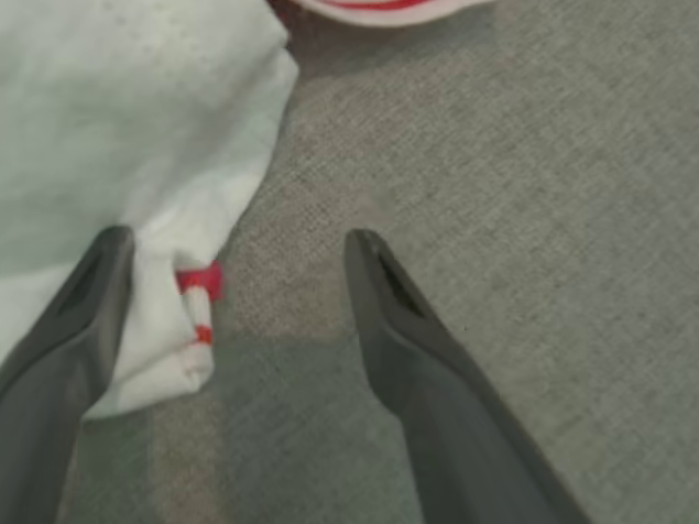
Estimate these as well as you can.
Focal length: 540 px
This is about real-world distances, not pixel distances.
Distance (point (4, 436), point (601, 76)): 13.9 centimetres
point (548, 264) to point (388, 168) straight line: 3.9 centimetres
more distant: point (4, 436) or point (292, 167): point (292, 167)
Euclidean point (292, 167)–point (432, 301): 4.0 centimetres
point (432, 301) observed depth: 12.0 centimetres
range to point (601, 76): 13.4 centimetres
